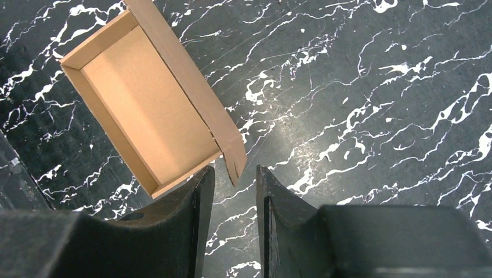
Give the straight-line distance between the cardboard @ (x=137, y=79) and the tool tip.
About 10 inches from the cardboard @ (x=137, y=79).
